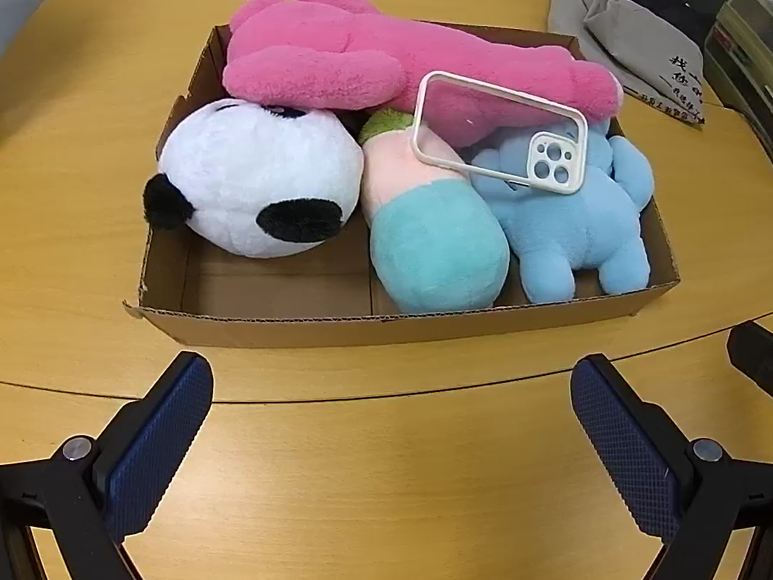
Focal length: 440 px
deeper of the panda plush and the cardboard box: The cardboard box
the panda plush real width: 0.110 meters
